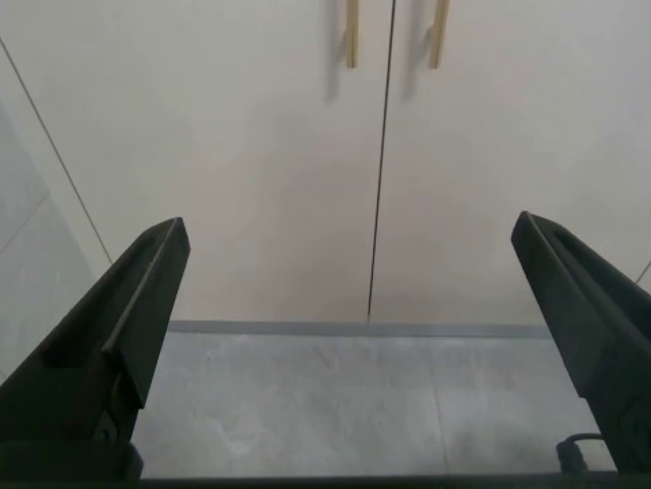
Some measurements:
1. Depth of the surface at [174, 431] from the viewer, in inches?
26.4 inches
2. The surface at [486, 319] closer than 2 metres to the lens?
Yes
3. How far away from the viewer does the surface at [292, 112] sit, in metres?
0.440 metres
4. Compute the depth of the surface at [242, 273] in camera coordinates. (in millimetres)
599 millimetres
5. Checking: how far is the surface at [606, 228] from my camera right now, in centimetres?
54.8 centimetres
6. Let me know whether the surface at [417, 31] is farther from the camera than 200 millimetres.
Yes
